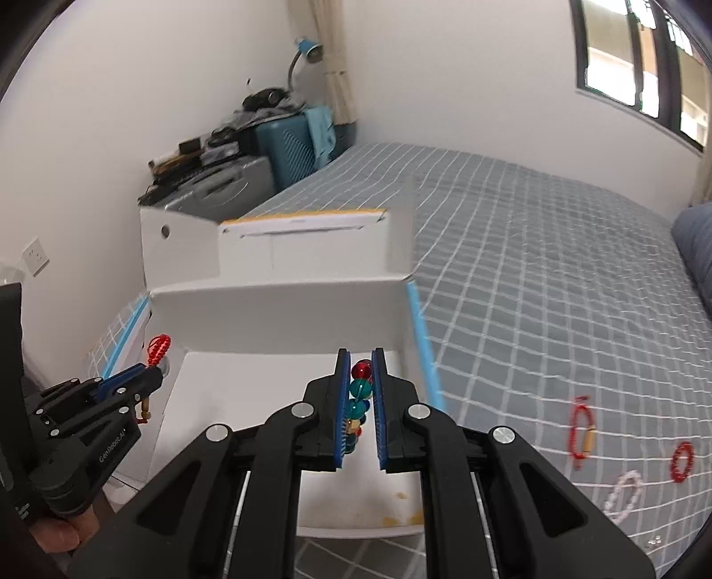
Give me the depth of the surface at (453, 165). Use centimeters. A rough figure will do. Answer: 90 cm
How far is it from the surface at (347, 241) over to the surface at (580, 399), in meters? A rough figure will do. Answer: 0.46 m
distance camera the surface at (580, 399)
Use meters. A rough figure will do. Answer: 0.25 m
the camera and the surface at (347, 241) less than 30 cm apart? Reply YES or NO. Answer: NO
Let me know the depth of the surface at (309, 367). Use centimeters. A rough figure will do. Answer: 34 cm
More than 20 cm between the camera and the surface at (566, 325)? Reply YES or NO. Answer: YES
